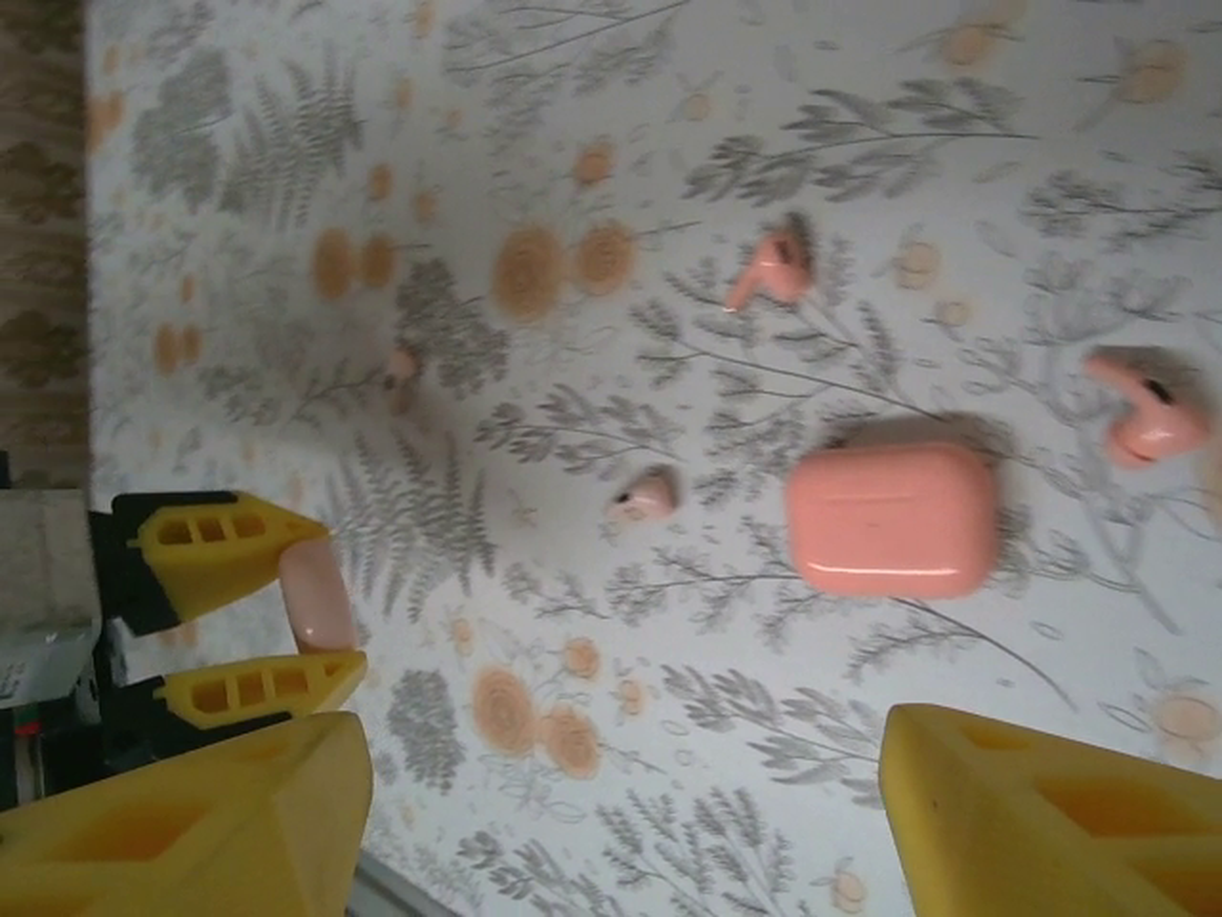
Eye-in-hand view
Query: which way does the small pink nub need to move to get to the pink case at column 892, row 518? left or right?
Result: right
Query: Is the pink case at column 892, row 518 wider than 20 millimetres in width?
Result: yes
